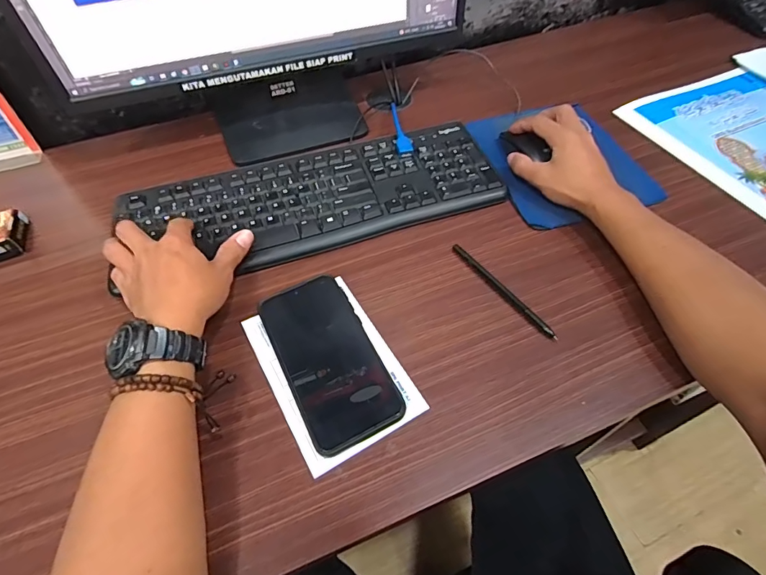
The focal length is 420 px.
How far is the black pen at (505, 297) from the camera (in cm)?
42.0
